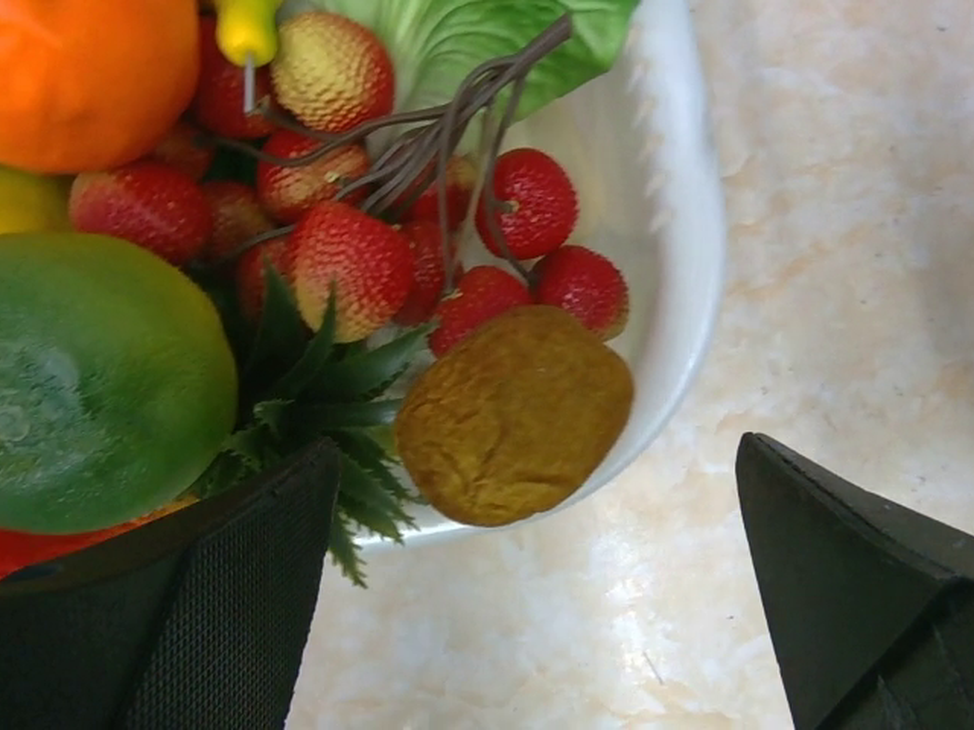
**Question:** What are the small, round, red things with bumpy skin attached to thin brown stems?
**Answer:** They look like a bunch of lychees, probably artificial ones.

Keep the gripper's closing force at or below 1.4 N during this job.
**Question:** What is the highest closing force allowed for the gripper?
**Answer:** The closing force may be at most 1.4 N.

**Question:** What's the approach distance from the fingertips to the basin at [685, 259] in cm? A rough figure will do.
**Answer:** 7 cm.

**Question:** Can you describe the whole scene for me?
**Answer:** A white container filled with what look like artificial fruits and some leaves sits on a pale, mottled surface. Red bumpy fruits on brown stems, a large green one, an orange one and a brown one can be seen. Two dark gripper fingers reach in from the bottom of the view.

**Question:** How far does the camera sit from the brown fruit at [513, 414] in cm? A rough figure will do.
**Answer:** 17 cm.

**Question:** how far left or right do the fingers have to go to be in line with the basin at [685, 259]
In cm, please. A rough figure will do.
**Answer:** 4 cm to the right.

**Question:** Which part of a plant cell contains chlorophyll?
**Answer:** The chloroplast

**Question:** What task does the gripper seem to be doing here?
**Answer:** Picking fruit from a bowl

